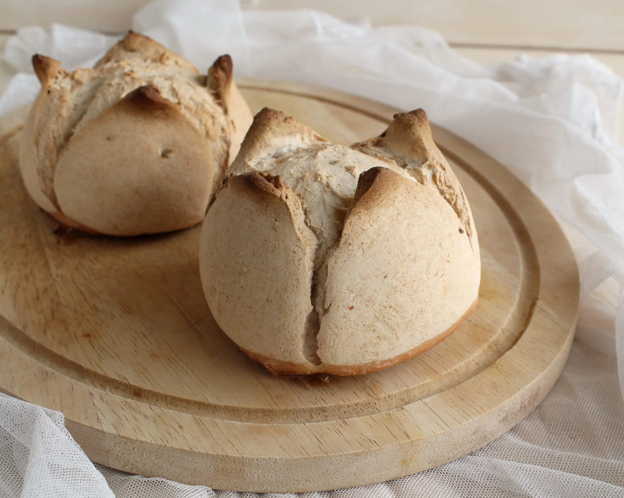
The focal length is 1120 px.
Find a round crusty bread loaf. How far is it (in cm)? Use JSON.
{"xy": [339, 249], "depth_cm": 47.0}
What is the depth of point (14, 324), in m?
0.532
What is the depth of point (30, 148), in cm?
57.6
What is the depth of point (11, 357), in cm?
51.2
